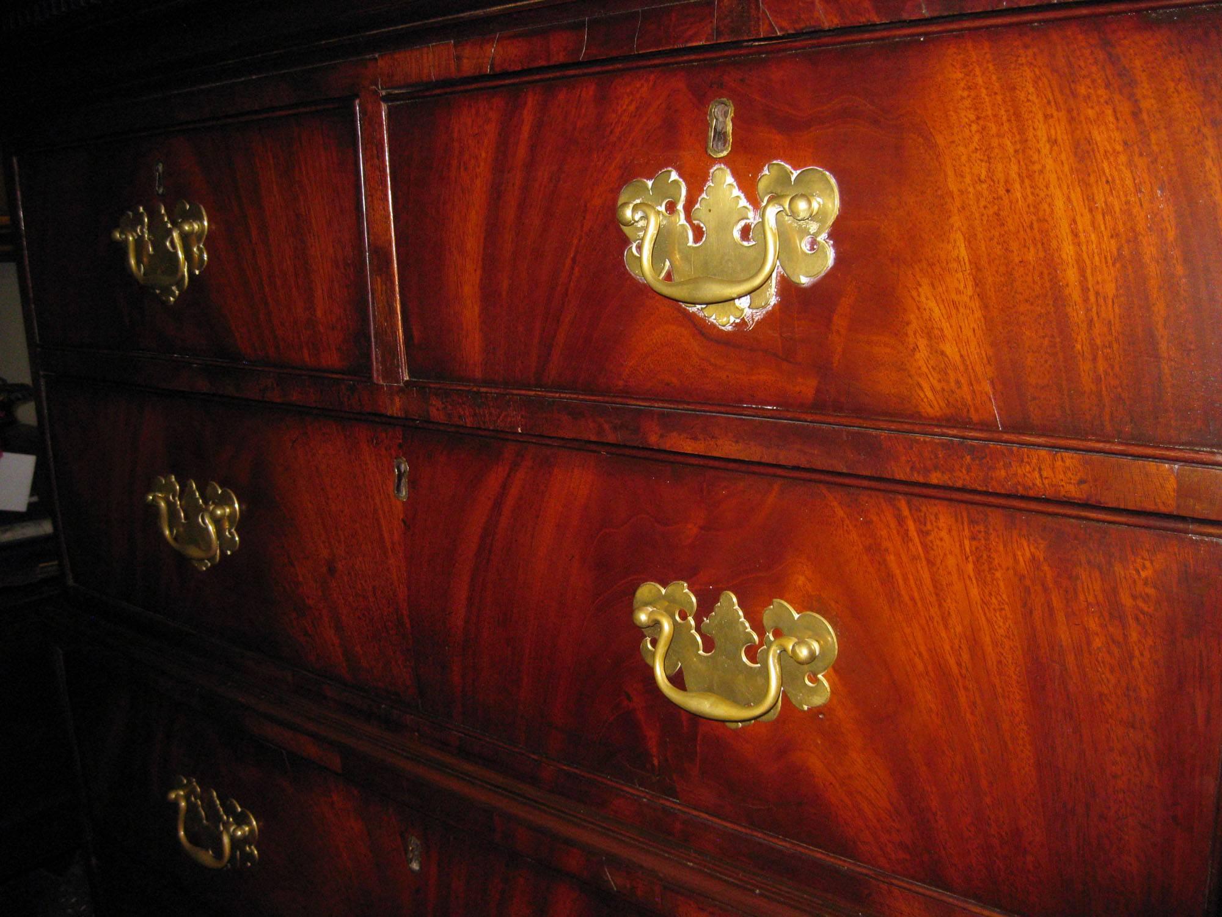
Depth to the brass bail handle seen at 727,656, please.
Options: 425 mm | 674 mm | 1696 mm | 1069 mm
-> 674 mm
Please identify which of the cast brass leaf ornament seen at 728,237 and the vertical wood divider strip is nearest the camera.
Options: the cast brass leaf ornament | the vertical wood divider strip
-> the cast brass leaf ornament
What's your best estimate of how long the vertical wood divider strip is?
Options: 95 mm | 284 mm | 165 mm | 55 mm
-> 165 mm
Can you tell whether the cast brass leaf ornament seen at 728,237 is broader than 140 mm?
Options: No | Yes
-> No
